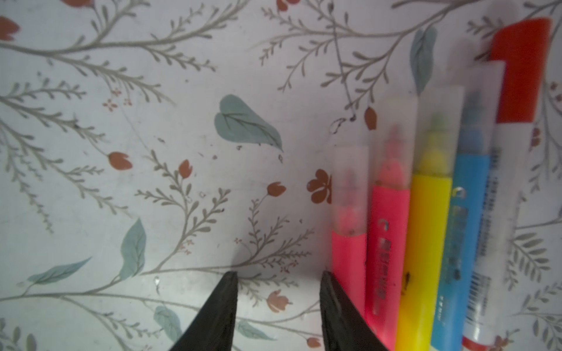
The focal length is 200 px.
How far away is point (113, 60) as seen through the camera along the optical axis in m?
0.080

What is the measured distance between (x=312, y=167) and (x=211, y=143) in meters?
0.047

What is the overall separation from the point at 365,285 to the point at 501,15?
0.134 metres

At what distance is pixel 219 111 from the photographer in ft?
0.283

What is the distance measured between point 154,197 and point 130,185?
0.011 metres

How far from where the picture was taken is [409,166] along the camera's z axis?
0.085 m

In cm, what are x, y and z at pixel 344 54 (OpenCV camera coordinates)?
(2.9, -4.8, 8.7)

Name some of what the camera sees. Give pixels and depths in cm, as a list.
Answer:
- pens [426,213]: 8.8 cm

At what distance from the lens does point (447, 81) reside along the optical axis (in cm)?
9.2

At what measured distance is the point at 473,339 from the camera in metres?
0.098

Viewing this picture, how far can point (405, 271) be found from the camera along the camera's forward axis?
3.78 inches

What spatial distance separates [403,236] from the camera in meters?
0.088

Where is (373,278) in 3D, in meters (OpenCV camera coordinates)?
(0.045, 0.048, 0.093)

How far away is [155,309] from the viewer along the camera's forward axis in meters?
0.096

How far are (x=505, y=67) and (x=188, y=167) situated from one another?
5.61 inches
